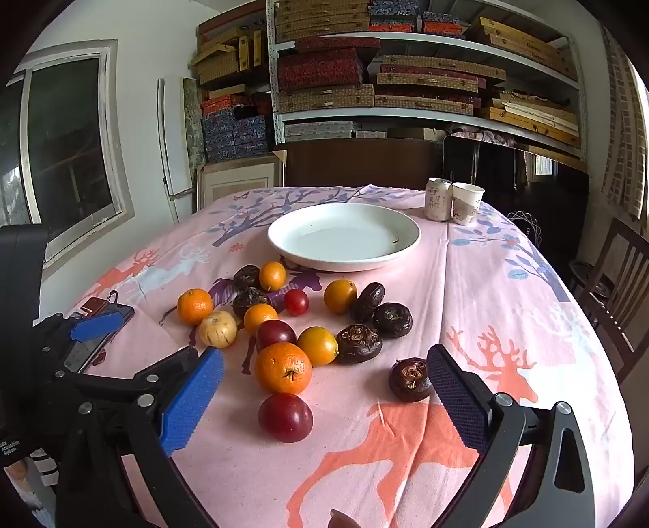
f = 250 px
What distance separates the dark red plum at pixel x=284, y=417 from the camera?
14.6 cm.
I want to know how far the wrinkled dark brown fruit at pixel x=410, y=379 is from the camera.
17.9 cm.
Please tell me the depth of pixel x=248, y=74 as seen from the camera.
117.8 cm.
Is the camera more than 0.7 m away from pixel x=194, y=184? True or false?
True.
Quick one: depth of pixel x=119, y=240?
101.0 cm.
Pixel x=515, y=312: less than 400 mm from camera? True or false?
True.
